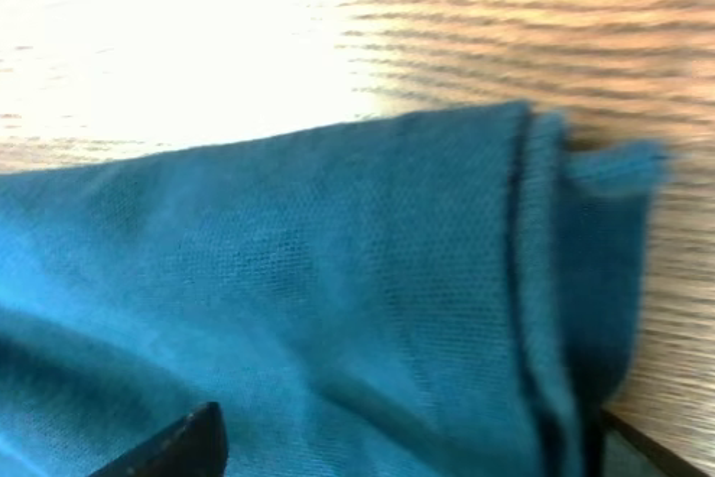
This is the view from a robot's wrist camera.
in the cam frame, jaws up or down toward the blue cloth near (361, 279)
up
Where does the blue cloth near (361, 279) sit laterally compared with the fingertips, in mm? No need to be exact. Just the number. Use signs: + is right.
-7
